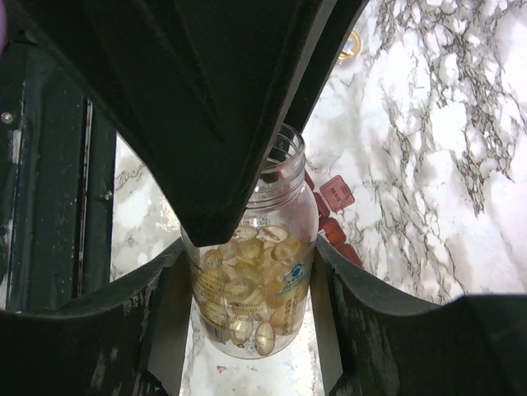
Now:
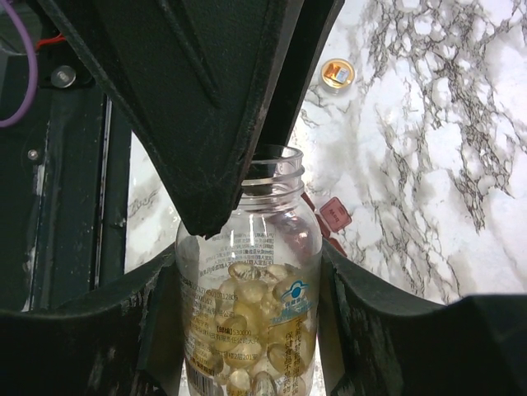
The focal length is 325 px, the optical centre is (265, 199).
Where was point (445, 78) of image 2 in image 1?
[454, 54]
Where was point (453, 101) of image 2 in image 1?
[460, 80]
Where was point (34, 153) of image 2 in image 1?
[8, 116]
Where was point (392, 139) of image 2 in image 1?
[396, 116]
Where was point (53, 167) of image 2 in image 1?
[31, 133]
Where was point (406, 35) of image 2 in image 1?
[416, 5]
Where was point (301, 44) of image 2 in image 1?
moved
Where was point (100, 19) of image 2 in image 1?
moved
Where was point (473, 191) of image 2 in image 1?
[475, 174]
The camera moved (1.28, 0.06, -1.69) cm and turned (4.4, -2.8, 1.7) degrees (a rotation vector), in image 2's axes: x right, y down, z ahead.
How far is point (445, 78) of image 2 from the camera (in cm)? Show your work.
In image 1: (454, 54)
Lens distortion: small
Corrected for the turn = (454, 54) rotated by (-4.4, 2.8, -1.7) degrees = (465, 74)
Shift in x = 465 − 445 = 20 px
Pixels from centre = 465 − 265 = 200 px
Depth = (focal length × move right − pixels from centre × move ahead) ÷ shift = (325 × 1.28 − 200 × (-1.69)) ÷ 20 = (416 − (-338)) ÷ 20 = 754 ÷ 20 = 37.7 cm
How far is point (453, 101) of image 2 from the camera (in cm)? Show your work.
In image 1: (460, 80)
Lens distortion: small
Corrected for the turn = (460, 80) rotated by (-4.4, 2.8, -1.7) degrees = (474, 99)
Shift in x = 474 − 453 = 21 px
Pixels from centre = 474 − 265 = 209 px
Depth = (focal length × move right − pixels from centre × move ahead) ÷ shift = (325 × 1.28 − 209 × (-1.69)) ÷ 21 = (416 − (-353.21)) ÷ 21 = 769.21 ÷ 21 = 36.6 cm
